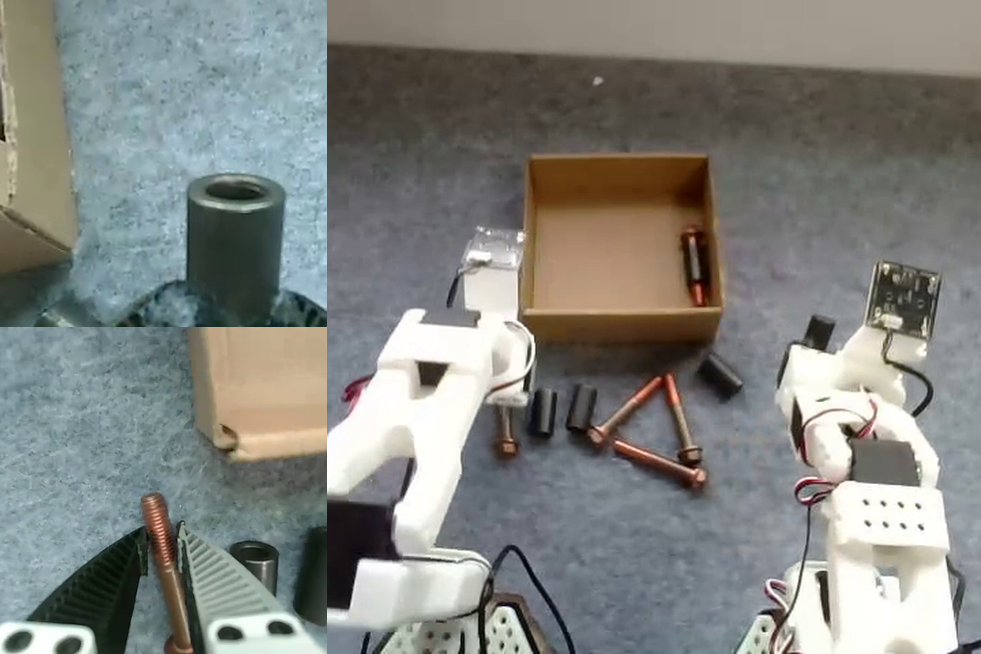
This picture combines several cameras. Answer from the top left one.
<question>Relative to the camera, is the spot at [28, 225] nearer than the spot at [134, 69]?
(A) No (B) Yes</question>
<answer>(B)</answer>
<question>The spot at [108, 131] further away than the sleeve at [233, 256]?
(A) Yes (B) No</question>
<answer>(A)</answer>
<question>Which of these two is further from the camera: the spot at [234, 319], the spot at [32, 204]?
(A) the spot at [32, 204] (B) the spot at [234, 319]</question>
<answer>(A)</answer>
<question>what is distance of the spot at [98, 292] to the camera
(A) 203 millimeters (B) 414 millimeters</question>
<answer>(A)</answer>
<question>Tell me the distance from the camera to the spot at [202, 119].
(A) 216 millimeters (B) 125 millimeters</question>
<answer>(A)</answer>
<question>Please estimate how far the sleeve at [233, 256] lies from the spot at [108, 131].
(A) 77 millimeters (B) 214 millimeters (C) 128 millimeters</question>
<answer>(C)</answer>
